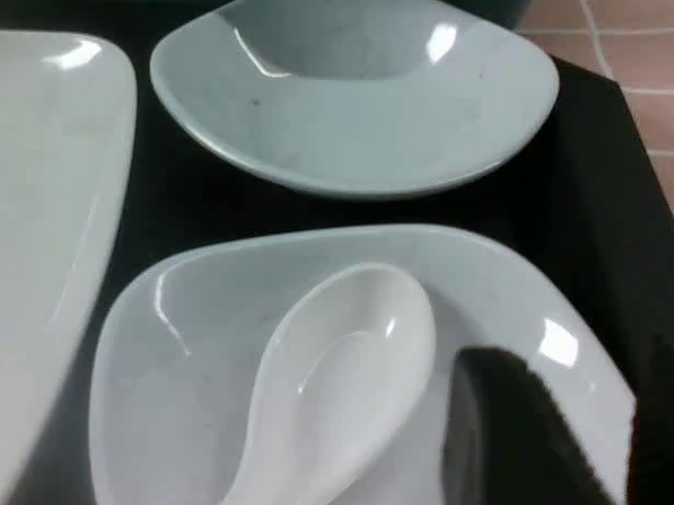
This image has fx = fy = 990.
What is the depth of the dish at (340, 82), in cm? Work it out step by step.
Real size ≈ 13.3 cm
Edge pixels: (188, 23), (513, 155)
Size in the image = √((513 - 188)² + (155 - 23)²) = 351 px
Distance = focal length × real size / size in the image = 990 × 13.3 / 351 = 37.5 cm
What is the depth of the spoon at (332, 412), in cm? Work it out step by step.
Real size ≈ 4.1 cm
Edge pixels: (254, 385), (396, 435)
Size in the image = √((396 - 254)² + (435 - 385)²) = 151 px
Distance = focal length × real size / size in the image = 990 × 4.1 / 151 = 26.9 cm
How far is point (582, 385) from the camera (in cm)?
25.5
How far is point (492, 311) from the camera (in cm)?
28.2
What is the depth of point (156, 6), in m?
0.422
